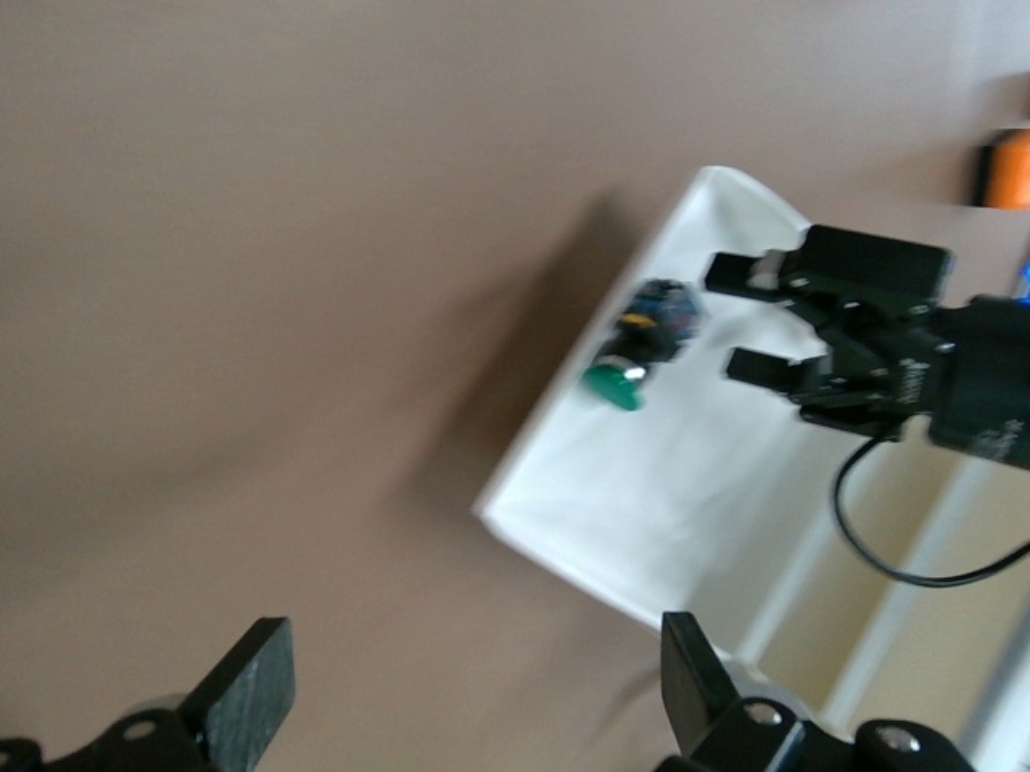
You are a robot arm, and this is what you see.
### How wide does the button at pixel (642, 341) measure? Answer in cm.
It's about 4.1 cm across.

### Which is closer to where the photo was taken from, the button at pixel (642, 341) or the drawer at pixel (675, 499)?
I'd say the button.

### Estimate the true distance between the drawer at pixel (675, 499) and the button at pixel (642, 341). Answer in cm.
I'd say 16.2 cm.

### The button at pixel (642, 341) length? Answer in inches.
About 3.3 in.

